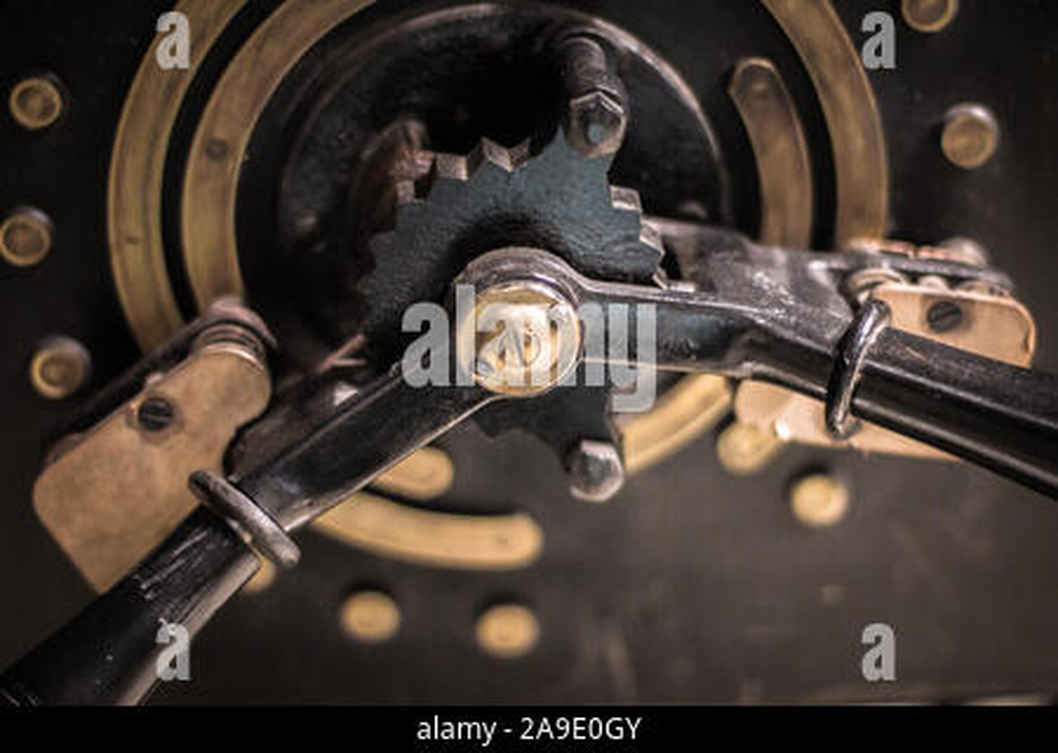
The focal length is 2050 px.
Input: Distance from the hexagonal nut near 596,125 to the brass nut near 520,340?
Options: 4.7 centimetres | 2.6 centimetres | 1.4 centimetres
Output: 4.7 centimetres
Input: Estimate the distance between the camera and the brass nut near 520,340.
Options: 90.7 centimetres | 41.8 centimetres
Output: 41.8 centimetres
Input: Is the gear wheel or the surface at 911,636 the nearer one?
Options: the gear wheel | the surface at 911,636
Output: the gear wheel
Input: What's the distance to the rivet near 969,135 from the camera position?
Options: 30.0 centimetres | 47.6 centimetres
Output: 47.6 centimetres
